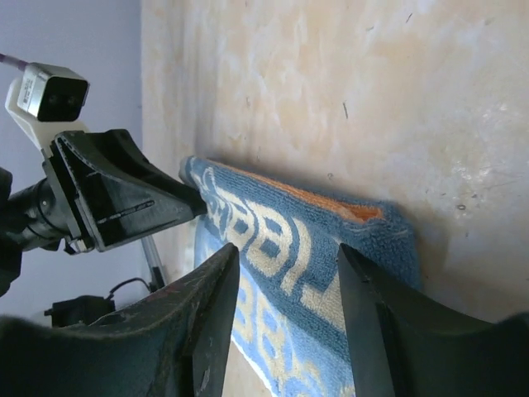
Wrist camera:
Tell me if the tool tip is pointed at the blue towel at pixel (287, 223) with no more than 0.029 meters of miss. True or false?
true

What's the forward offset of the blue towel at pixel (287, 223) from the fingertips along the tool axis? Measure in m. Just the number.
0.026

